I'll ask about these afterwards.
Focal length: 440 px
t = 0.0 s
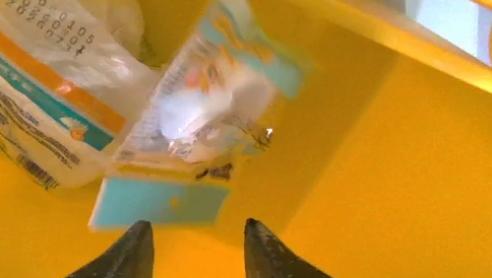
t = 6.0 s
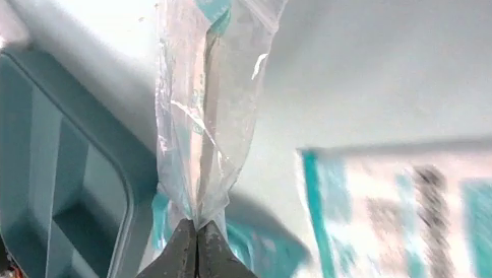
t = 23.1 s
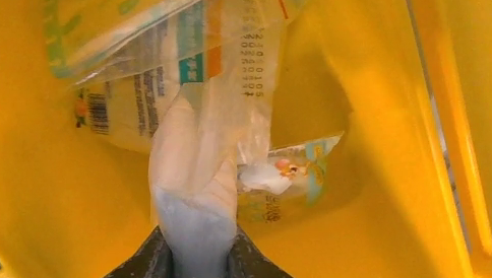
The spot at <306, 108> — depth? 264 mm
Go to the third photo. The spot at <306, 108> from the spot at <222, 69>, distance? 81 mm
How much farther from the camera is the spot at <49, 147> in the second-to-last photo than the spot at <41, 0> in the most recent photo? 121 mm
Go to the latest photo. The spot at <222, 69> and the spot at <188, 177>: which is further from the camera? The spot at <222, 69>
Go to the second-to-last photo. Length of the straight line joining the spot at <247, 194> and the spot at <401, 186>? 74 mm
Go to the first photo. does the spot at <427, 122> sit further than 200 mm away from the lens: Nope
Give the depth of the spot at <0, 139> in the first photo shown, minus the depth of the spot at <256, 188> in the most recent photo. -50 mm
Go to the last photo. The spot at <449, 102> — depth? 144 mm
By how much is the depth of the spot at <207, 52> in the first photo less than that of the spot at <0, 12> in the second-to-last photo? 158 mm
